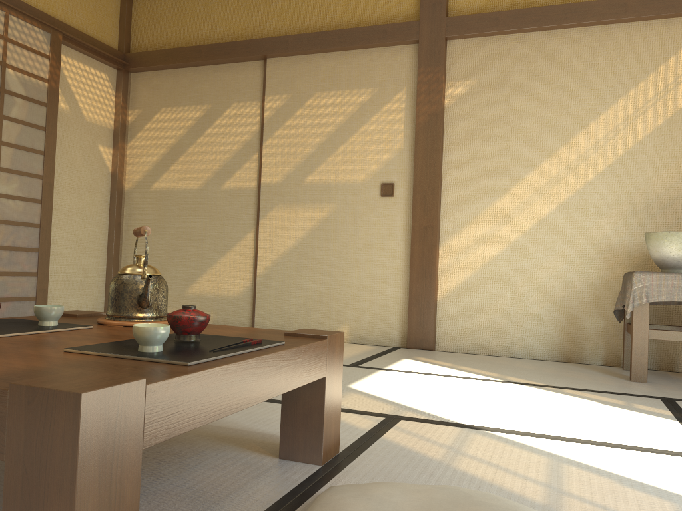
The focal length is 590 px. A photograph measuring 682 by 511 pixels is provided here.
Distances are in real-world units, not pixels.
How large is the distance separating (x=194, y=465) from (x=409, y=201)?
10.0ft

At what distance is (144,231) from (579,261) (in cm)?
303

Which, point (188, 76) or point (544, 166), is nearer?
point (544, 166)

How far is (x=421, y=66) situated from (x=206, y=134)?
6.24 feet

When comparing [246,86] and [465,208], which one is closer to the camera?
[465,208]

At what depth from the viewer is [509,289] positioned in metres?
4.03

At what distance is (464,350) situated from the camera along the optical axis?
13.5 feet

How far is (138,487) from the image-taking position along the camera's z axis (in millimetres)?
892

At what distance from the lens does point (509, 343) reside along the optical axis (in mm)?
4020

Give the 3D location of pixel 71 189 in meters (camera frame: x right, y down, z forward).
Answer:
(-2.18, -0.53, 4.78)

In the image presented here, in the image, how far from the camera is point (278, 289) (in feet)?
15.3

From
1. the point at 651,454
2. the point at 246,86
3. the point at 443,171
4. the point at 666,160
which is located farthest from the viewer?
the point at 246,86

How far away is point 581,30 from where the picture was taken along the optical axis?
3935mm

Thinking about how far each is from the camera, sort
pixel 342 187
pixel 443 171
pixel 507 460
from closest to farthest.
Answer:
pixel 507 460 < pixel 443 171 < pixel 342 187

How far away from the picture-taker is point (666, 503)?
142 cm

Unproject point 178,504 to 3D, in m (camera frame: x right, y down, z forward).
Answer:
(-0.36, 0.55, 1.29)

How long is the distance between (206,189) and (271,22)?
1.46 m

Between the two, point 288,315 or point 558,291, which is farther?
point 288,315

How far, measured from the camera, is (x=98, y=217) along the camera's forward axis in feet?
16.6

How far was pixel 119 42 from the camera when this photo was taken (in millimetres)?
5218

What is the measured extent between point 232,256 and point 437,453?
133 inches

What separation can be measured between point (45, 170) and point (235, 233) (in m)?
1.48

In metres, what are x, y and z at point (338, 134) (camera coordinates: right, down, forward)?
(-0.02, -0.93, 4.53)
